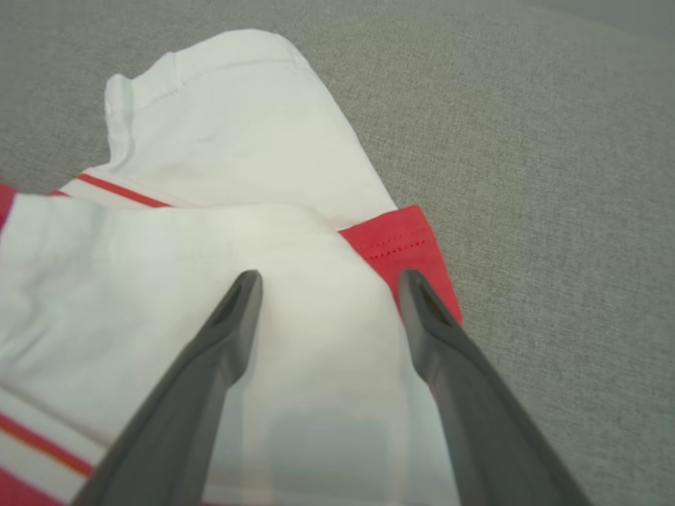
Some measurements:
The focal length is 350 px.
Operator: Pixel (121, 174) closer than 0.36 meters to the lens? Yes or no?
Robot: Yes
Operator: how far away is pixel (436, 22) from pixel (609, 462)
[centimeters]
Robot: roughly 25 centimeters
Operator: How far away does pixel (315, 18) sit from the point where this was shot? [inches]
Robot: About 9 inches from the camera.
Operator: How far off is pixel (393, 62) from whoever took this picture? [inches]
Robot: 8 inches.
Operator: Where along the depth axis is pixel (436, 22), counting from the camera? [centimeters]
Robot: 23 centimeters or so.
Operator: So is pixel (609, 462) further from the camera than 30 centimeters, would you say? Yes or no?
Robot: No
